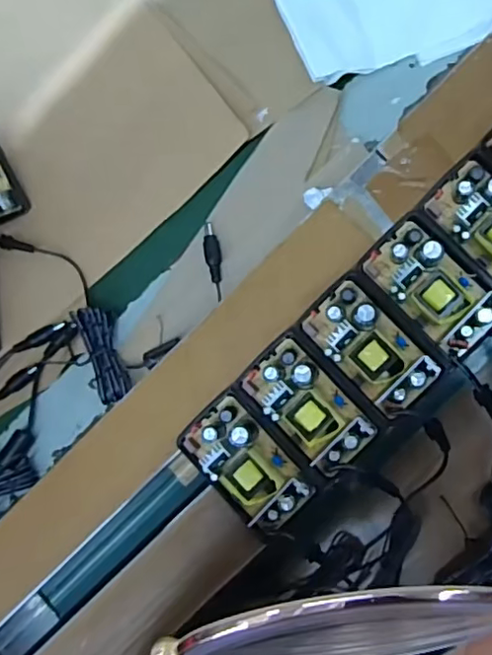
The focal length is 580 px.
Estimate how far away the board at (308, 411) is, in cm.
32.3
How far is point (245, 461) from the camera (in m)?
0.316
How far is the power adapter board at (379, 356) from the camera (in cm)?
32.0
